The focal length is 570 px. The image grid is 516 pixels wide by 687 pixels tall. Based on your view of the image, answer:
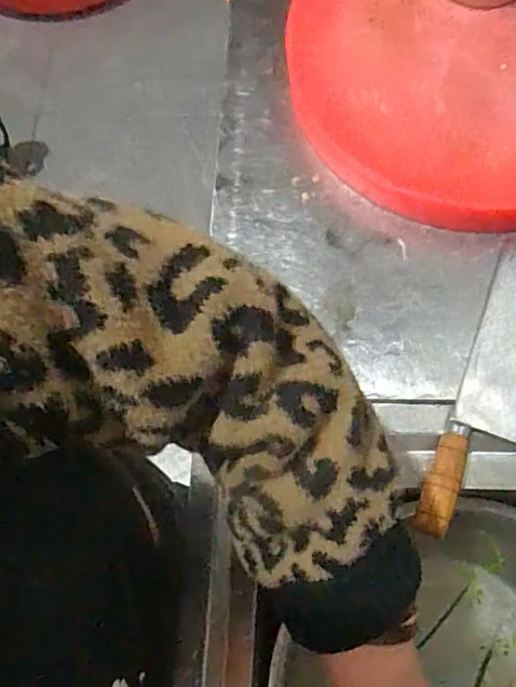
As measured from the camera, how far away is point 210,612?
0.47 m

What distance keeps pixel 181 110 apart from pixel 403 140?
131.1 centimetres

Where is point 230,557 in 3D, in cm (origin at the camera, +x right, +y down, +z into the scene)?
(-2.0, 18.5, 48.0)

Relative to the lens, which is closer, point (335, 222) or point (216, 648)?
point (216, 648)

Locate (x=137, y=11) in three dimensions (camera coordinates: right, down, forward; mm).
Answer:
(-296, -869, 1642)

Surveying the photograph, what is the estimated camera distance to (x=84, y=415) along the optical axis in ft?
0.76

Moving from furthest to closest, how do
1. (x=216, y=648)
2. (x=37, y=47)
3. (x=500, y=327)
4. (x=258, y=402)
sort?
(x=37, y=47) > (x=500, y=327) > (x=216, y=648) > (x=258, y=402)

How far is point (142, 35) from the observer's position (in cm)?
163.5

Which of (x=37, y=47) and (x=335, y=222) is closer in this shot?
(x=335, y=222)

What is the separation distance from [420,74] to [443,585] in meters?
0.57

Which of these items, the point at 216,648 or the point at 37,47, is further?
the point at 37,47

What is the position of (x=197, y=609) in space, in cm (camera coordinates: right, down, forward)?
(-4.7, 22.6, 47.3)

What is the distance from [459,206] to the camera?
1.754 ft

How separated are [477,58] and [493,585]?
1.923 feet

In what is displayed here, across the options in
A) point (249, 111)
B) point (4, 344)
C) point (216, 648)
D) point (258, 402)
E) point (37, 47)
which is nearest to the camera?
point (4, 344)

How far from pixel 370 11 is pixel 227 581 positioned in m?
0.58

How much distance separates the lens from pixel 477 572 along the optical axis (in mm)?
626

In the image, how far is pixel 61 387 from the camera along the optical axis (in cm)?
21.4

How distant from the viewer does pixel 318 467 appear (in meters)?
0.27

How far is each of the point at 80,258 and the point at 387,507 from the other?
0.19m

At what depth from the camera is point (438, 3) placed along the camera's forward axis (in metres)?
0.61

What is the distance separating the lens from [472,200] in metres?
0.53

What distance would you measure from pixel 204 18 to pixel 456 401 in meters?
1.40
